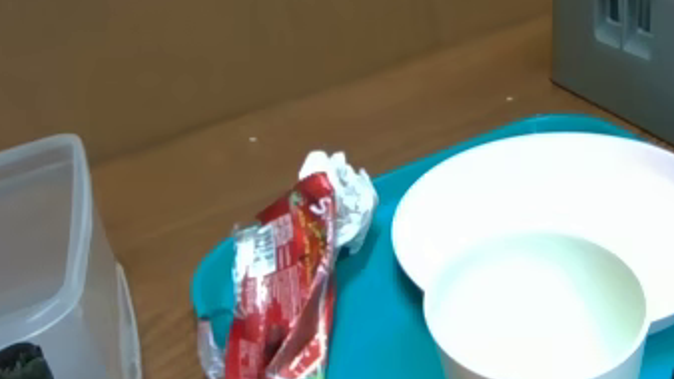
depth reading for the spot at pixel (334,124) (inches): 23.0
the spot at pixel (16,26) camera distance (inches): 21.6
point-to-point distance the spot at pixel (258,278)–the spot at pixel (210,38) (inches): 12.0
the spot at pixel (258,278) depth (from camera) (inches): 14.8
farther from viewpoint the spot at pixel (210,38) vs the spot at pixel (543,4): spot at pixel (543,4)
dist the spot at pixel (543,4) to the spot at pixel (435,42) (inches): 5.4
